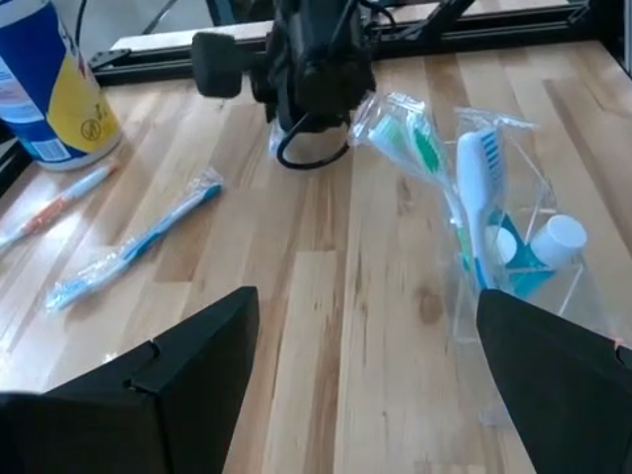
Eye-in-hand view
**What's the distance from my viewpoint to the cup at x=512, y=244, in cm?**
Roughly 23.3 centimetres from the viewpoint.

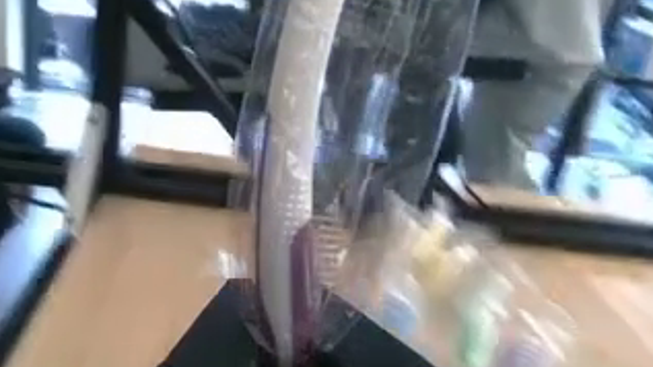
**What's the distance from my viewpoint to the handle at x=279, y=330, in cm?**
Roughly 8.4 centimetres from the viewpoint.

